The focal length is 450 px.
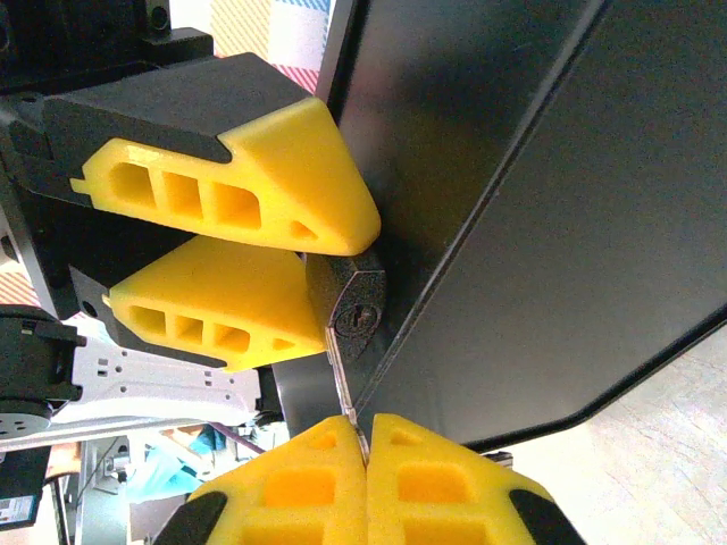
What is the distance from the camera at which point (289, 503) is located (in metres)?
0.071

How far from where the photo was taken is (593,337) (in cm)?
14.8

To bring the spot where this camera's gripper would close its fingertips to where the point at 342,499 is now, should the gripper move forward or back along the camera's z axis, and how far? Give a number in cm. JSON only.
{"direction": "back", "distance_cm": 3.1}

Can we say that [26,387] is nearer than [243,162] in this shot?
No

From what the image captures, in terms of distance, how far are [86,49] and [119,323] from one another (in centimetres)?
7.3

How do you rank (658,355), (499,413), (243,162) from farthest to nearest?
(658,355), (499,413), (243,162)

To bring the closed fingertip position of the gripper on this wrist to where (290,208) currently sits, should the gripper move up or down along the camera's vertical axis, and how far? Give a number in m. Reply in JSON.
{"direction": "up", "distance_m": 0.049}

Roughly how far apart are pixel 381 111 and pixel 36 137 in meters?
0.075

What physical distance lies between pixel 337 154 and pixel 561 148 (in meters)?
0.050

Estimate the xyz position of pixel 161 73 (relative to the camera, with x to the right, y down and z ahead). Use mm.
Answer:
(-45, -46, 102)

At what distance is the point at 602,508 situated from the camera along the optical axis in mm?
253

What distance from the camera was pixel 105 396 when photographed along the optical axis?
0.373 m

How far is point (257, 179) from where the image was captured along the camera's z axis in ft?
0.293

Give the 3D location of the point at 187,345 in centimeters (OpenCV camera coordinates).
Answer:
(-4.9, 2.1, 12.8)

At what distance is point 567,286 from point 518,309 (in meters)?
0.013

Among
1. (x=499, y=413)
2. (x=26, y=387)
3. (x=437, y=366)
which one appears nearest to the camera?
(x=437, y=366)

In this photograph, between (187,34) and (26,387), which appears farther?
(26,387)

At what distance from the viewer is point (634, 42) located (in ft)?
0.202

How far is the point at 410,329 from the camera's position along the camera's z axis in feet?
0.345

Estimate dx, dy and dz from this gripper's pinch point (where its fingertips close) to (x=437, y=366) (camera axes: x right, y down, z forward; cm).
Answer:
(2.1, -1.0, 3.1)

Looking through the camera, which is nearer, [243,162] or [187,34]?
[243,162]

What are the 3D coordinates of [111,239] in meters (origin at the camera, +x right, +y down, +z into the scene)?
(-0.075, -0.011, 0.135)

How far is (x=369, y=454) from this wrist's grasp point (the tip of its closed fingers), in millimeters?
19

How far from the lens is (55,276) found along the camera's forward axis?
0.407 ft

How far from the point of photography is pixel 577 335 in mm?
139

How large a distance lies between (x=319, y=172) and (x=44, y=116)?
0.056m
